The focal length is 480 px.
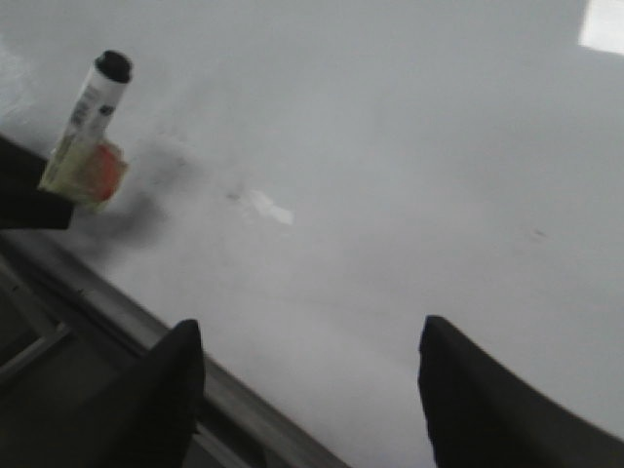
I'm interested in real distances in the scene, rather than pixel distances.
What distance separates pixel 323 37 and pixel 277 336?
16.5 cm

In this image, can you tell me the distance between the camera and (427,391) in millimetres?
110

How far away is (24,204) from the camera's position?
0.24 meters

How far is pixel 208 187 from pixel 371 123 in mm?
102

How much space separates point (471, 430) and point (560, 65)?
18.4 cm

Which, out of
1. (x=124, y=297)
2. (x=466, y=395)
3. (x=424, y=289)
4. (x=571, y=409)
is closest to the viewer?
(x=466, y=395)

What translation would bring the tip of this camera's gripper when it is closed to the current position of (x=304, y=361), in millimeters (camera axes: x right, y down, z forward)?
(-6, 38, 125)

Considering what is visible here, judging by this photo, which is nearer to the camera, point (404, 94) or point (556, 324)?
point (556, 324)

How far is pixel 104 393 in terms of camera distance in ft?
0.27

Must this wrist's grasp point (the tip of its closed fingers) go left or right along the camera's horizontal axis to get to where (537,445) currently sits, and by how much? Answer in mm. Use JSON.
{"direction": "right", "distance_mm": 30}

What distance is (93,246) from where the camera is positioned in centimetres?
31.1

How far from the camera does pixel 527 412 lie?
0.244ft

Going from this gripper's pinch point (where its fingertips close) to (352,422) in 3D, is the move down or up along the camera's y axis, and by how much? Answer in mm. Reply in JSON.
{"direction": "down", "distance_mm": 63}

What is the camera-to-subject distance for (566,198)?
0.668 ft

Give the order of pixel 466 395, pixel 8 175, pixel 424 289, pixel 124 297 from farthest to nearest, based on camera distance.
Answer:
pixel 124 297 → pixel 8 175 → pixel 424 289 → pixel 466 395

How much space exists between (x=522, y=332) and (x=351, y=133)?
0.406 feet

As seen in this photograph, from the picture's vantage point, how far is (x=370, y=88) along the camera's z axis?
0.25 meters

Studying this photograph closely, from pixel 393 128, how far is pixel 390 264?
0.07 meters

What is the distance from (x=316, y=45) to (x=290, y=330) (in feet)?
0.51

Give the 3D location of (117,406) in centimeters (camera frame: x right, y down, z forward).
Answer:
(-3.1, 2.9, 7.6)

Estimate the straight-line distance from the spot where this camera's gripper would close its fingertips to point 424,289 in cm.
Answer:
11.3

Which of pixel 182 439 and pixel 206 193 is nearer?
pixel 182 439

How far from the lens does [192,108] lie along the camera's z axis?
27.9 cm

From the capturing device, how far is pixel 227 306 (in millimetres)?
262

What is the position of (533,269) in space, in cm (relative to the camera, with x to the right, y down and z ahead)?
(9.3, 2.0, 20.4)

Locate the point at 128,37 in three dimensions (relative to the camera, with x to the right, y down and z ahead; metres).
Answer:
(-0.124, -0.123, 0.318)

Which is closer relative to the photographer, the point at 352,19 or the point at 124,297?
the point at 352,19
